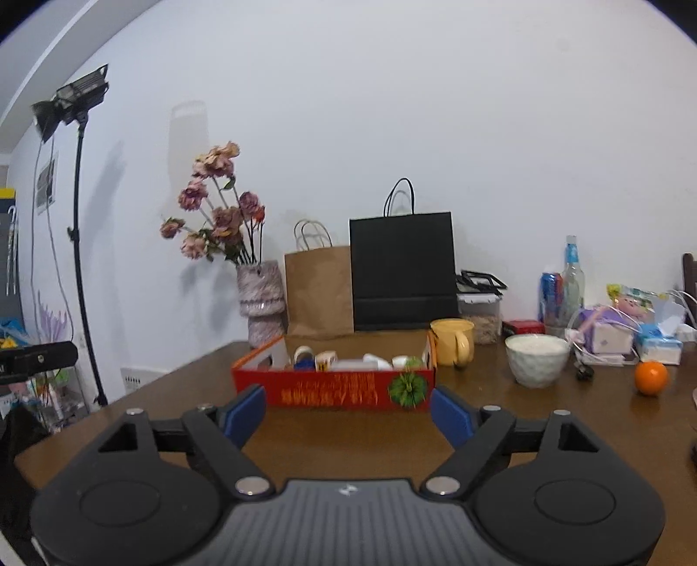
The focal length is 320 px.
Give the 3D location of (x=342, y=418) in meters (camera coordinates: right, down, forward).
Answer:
(-0.011, 0.157, 0.475)

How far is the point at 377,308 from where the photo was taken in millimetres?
807

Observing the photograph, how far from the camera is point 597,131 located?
0.64m

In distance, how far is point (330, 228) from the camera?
91.2cm

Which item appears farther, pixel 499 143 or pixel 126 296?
pixel 126 296

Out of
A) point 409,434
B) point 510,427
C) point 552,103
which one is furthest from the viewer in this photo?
point 552,103

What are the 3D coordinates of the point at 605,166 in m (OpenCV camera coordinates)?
(0.751, -0.435, 0.656)

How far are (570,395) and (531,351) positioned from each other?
0.12 metres

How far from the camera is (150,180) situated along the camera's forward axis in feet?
3.46

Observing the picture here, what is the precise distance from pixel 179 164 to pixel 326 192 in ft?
2.04

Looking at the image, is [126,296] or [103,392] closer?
[103,392]

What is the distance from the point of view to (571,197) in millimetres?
713

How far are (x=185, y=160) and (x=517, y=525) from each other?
4.270 ft

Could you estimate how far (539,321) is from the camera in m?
0.79

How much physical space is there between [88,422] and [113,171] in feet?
4.10

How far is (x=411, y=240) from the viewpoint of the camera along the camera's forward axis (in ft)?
2.48

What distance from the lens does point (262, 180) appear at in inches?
36.84

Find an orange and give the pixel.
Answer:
(650, 378)

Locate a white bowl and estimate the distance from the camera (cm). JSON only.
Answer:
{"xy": [538, 359], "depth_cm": 46.0}

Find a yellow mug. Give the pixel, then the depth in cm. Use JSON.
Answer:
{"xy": [453, 342], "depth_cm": 63.3}
